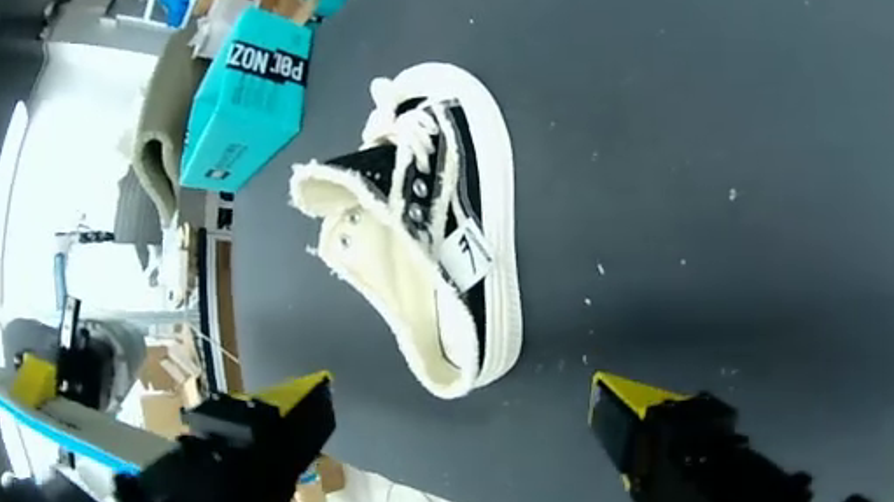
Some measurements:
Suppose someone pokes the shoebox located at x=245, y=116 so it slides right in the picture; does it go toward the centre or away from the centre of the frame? Toward the centre
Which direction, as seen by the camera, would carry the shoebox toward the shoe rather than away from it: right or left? Right
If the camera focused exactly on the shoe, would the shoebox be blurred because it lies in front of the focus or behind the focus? Behind the focus
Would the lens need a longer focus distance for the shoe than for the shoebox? No
